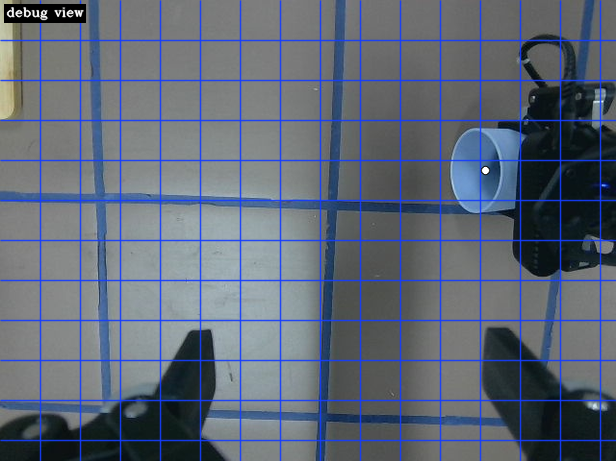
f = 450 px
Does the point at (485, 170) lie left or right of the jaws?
right
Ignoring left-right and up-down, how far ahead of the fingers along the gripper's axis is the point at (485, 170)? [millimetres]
280
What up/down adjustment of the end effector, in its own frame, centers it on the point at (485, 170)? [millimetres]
38 up
